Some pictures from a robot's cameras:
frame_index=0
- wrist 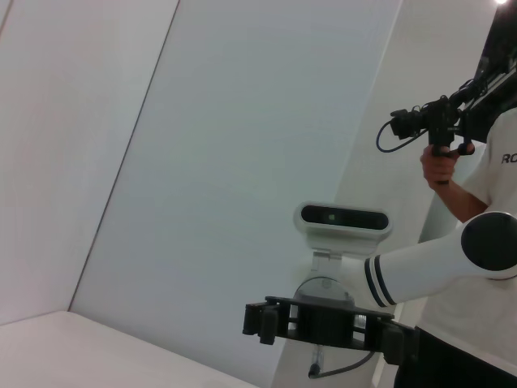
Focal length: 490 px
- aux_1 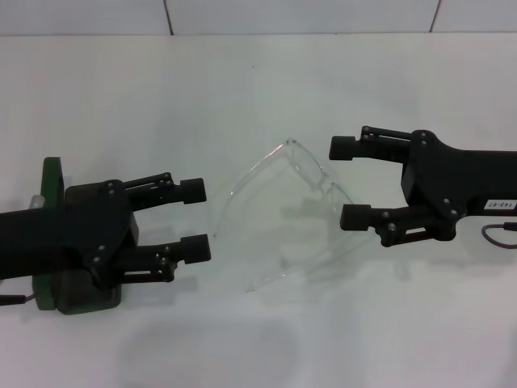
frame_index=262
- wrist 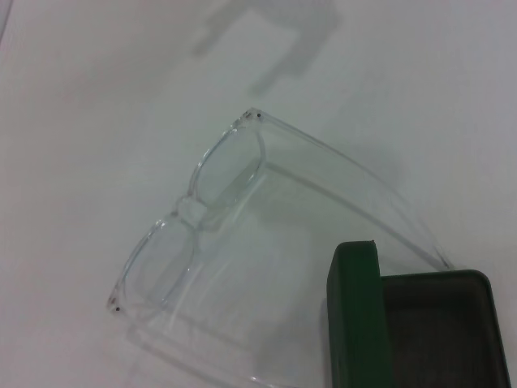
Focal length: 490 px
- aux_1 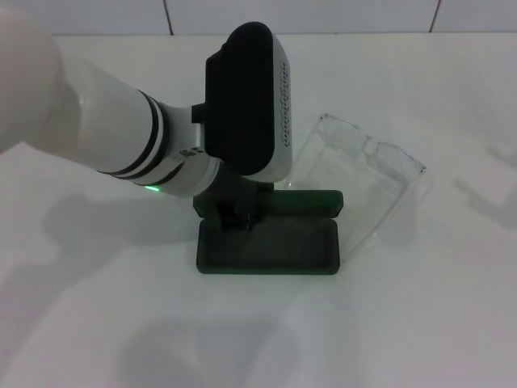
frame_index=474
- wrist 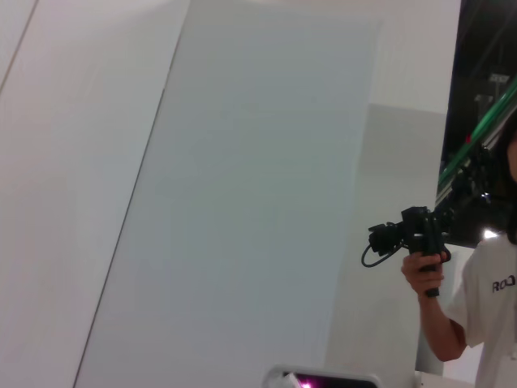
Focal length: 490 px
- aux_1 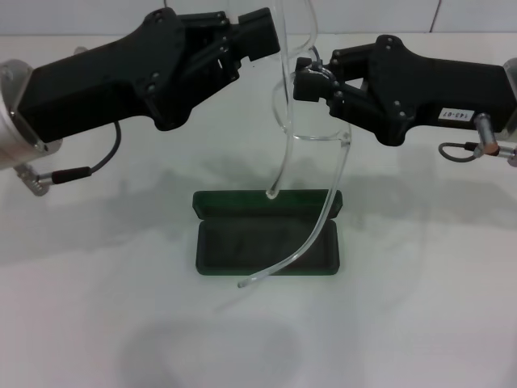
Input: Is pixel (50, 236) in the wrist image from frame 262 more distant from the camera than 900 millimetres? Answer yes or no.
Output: No
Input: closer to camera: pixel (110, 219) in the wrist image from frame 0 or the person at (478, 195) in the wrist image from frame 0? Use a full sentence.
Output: Weighing pixel (110, 219) in the wrist image from frame 0 against the person at (478, 195) in the wrist image from frame 0 for camera distance, the nearer is pixel (110, 219) in the wrist image from frame 0.
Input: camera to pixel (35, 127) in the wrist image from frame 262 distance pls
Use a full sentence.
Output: The depth of pixel (35, 127) in the wrist image from frame 262 is 486 millimetres.
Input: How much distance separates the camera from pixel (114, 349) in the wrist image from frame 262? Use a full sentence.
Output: Pixel (114, 349) in the wrist image from frame 262 appears at a camera distance of 395 millimetres.
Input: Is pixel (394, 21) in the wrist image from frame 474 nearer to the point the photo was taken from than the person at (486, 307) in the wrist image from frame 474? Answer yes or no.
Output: No
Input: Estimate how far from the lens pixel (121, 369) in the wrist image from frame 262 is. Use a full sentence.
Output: The depth of pixel (121, 369) in the wrist image from frame 262 is 389 millimetres.
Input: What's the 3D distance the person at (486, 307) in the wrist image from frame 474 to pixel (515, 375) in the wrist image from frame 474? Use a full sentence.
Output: The actual distance between the person at (486, 307) in the wrist image from frame 474 and pixel (515, 375) in the wrist image from frame 474 is close to 152 millimetres.
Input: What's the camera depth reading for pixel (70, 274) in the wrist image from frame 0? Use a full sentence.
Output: Pixel (70, 274) in the wrist image from frame 0 sits 851 millimetres from the camera.
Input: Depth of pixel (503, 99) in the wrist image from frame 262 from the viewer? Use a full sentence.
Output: Pixel (503, 99) in the wrist image from frame 262 has a depth from the camera of 400 millimetres.
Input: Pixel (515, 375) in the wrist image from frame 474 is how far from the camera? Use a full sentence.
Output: The depth at pixel (515, 375) in the wrist image from frame 474 is 956 millimetres.
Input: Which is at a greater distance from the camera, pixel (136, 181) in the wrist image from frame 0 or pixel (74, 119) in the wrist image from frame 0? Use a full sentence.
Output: Of pixel (136, 181) in the wrist image from frame 0 and pixel (74, 119) in the wrist image from frame 0, the camera is farther from pixel (136, 181) in the wrist image from frame 0.
